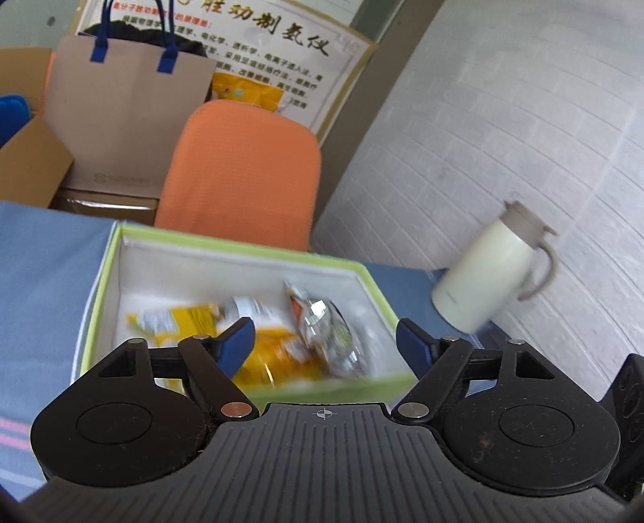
Who is nearer to the camera, pixel x=277, y=7 or pixel x=326, y=269? Format: JSON
Answer:
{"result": "pixel x=326, y=269"}
Which is farther from the spot the photo was taken from, pixel x=252, y=194 or pixel x=331, y=145? Format: JSON
Answer:
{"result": "pixel x=331, y=145"}
What distance separates pixel x=484, y=311 from the camera in inches? Format: JSON
Answer:
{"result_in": 20}
How far does the camera sit from pixel x=207, y=174 in inches? Format: JSON
Answer:
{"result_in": 23}
